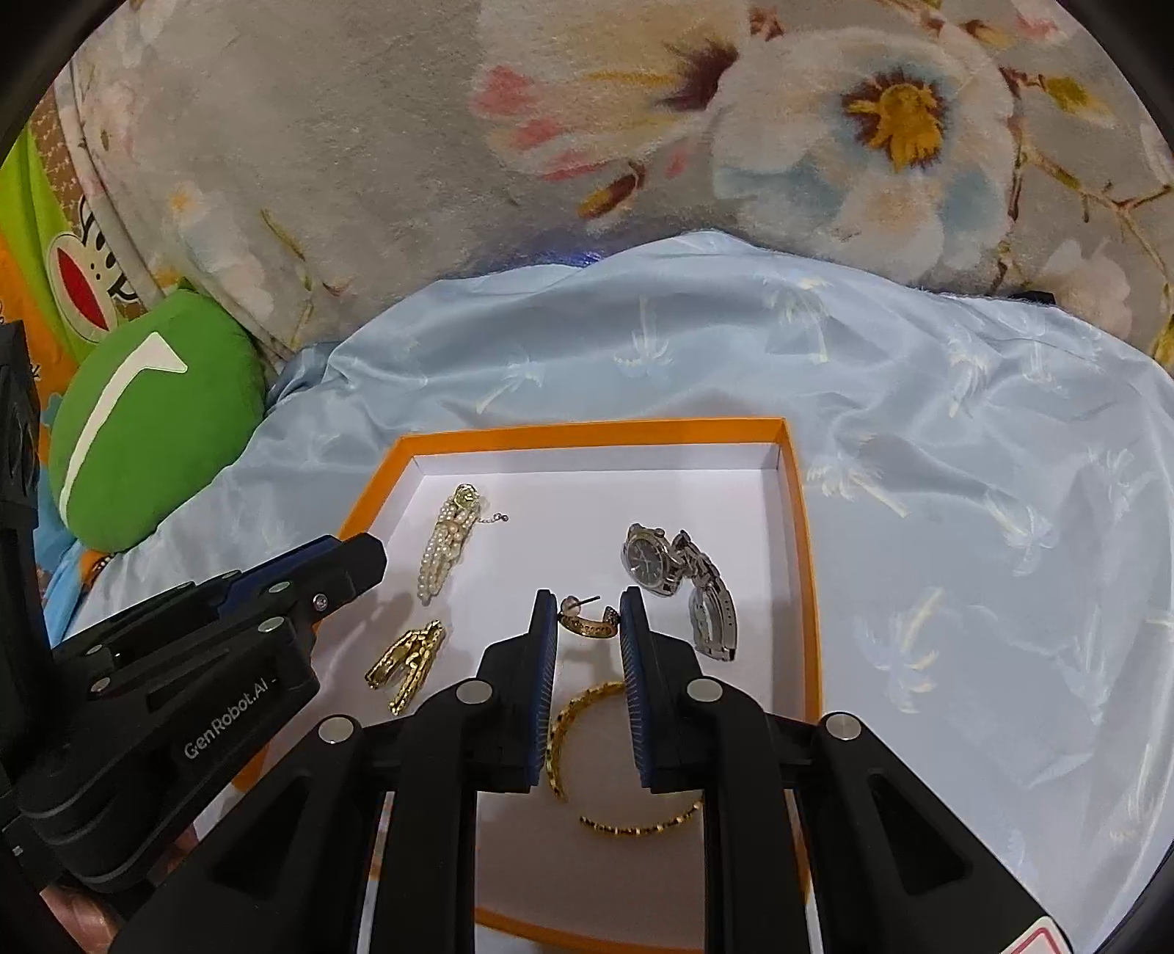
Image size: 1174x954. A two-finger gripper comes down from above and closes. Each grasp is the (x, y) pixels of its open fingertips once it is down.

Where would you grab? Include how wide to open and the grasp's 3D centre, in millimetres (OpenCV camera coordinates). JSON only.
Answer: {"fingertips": [[423, 528], [484, 539]], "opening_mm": 40, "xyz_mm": [-69, 20, 221]}

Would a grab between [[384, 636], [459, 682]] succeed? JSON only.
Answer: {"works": true}

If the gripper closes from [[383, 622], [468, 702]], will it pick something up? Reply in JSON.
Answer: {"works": true}

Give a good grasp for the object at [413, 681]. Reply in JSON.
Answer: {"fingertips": [[381, 639], [453, 696]]}

